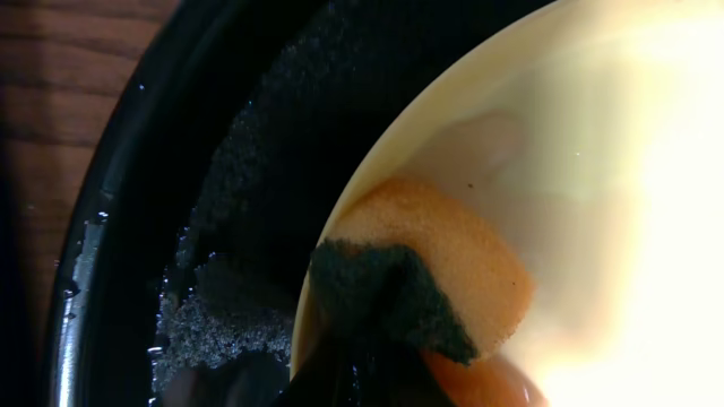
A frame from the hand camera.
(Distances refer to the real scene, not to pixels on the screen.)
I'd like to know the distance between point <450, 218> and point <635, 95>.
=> Straight line: 5.9 cm.
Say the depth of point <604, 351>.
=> Close to 10.3 cm.
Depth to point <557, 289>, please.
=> Roughly 10.1 cm from the viewpoint.
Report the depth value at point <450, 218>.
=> Somewhere near 9.3 cm.
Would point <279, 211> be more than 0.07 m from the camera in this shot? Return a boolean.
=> True
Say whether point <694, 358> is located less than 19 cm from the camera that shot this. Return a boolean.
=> True
